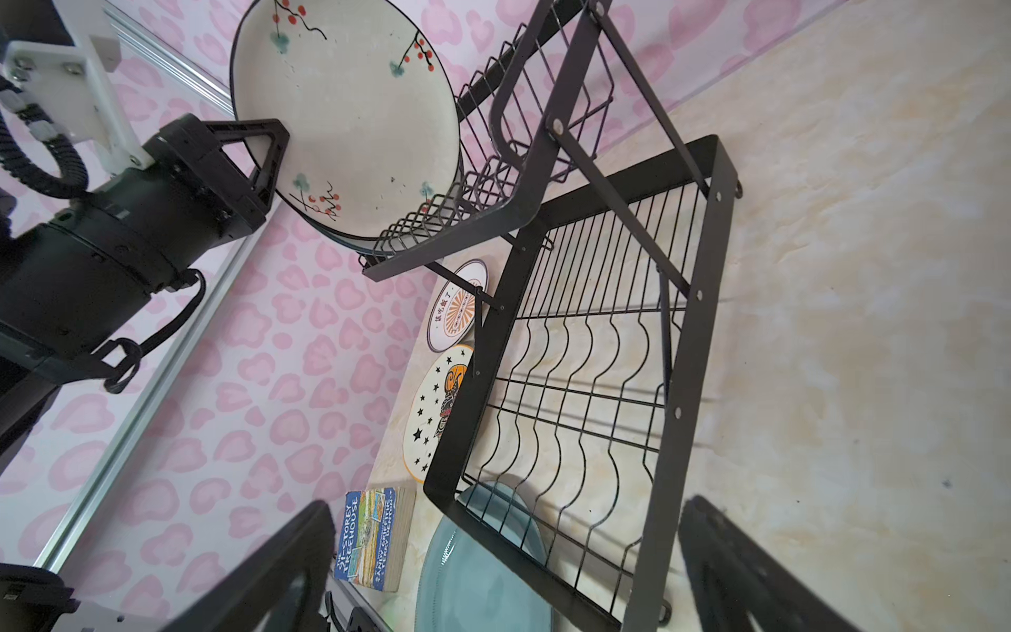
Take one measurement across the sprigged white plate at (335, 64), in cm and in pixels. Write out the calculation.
Real span ≈ 15.4 cm
Edge pixels: (290, 134), (434, 53)
Span in the image = √((434 − 290)² + (134 − 53)²) = 165 px
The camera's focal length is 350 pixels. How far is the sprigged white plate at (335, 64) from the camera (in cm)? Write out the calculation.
Depth = focal length × real span ÷ span in the image = 350 × 15.4 ÷ 165 = 32.7 cm
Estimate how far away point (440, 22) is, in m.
0.52
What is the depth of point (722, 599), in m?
0.07
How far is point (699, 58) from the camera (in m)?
0.47
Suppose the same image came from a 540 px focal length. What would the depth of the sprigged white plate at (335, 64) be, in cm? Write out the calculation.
Depth = focal length × real span ÷ span in the image = 540 × 15.4 ÷ 165 = 50.4 cm
